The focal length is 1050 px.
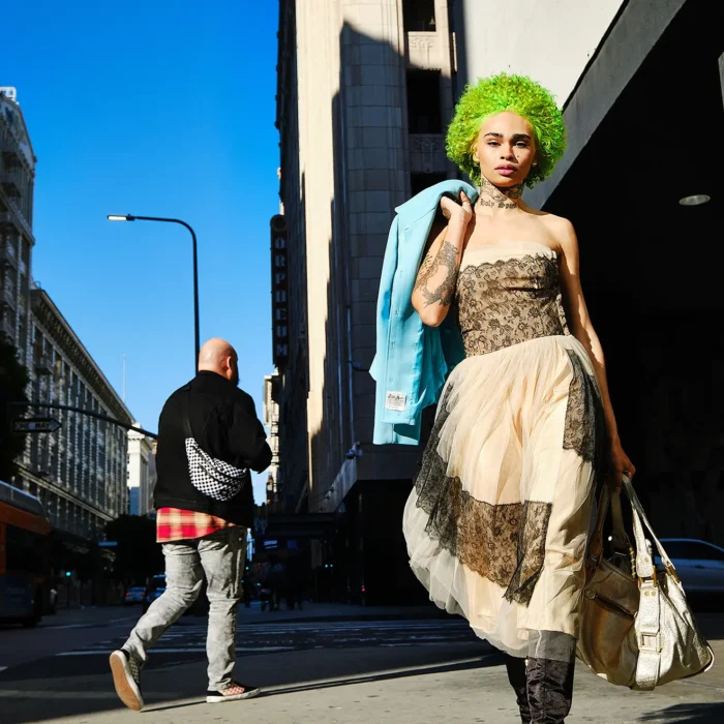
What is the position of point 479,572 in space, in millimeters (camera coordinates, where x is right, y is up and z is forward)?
(378, -677, 3387)

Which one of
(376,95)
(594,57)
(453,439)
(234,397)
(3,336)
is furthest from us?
(3,336)

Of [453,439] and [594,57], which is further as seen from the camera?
[594,57]

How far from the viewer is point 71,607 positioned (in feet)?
255

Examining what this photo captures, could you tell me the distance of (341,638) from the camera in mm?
12273

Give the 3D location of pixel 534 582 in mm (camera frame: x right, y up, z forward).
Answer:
(512, -657, 3131)

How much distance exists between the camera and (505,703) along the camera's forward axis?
16.3ft

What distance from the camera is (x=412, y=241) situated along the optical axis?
3945 millimetres

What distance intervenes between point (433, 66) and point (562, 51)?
84.8ft

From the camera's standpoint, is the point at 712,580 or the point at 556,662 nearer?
the point at 556,662

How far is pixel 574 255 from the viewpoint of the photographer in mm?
3844

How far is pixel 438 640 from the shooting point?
1097 centimetres

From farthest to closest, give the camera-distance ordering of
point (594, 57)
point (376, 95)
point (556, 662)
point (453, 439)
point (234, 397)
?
1. point (376, 95)
2. point (594, 57)
3. point (234, 397)
4. point (453, 439)
5. point (556, 662)

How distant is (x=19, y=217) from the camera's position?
76.6 metres

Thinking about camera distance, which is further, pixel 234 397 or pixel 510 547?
pixel 234 397

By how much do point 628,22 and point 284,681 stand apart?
4742 millimetres

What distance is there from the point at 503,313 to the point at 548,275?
0.70ft

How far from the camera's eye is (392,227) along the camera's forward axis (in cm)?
421

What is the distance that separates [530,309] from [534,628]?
1.10m

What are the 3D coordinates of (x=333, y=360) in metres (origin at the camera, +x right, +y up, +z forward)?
(-1.13, 0.06, 41.84)

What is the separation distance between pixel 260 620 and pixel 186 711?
16.4 metres

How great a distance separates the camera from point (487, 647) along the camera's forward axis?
9180 millimetres

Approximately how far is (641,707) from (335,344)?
36061mm
